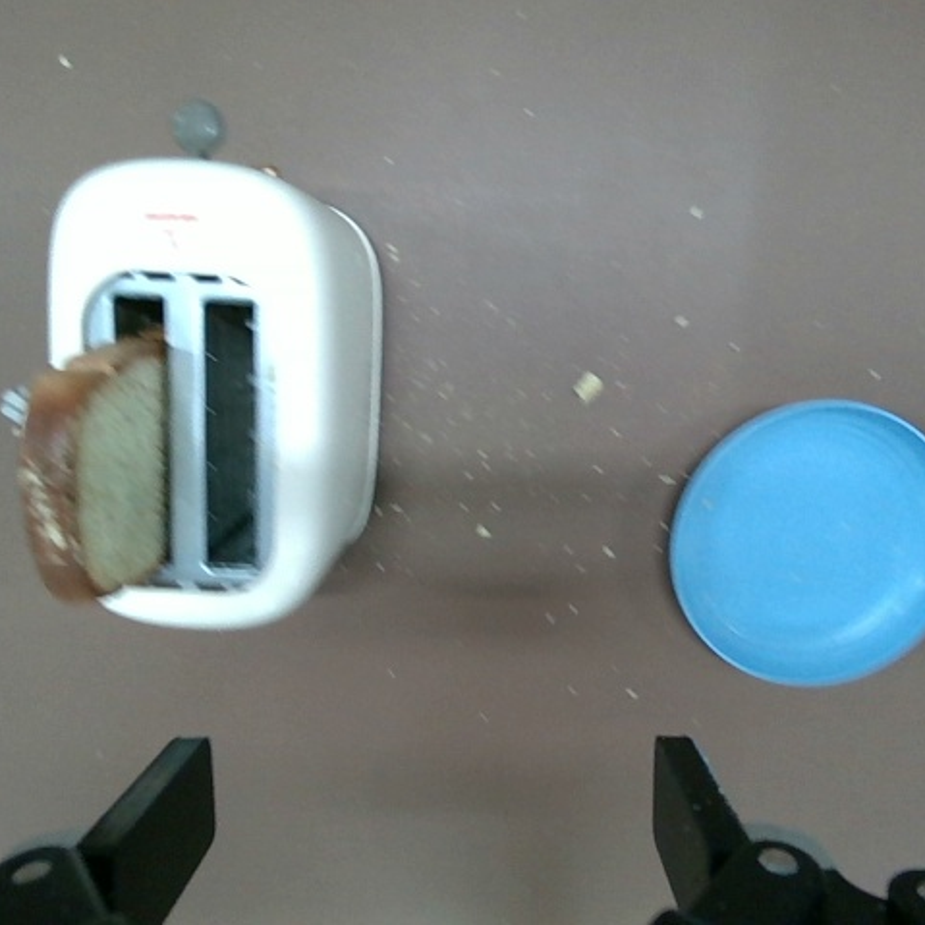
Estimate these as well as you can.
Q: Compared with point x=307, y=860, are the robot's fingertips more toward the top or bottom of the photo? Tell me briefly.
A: The robot's fingertips are closer to the top edge than point x=307, y=860.
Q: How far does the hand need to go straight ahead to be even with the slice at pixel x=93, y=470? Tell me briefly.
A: Looks like 0.13 m.
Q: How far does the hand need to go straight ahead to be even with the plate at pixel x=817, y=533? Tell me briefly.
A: Looks like 0.35 m.
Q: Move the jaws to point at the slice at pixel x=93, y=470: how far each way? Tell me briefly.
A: Roughly 0.14 m left and 0.05 m up.
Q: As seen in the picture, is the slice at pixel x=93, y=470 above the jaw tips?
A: Yes.
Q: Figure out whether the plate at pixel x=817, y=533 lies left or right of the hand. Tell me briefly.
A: Should be right.
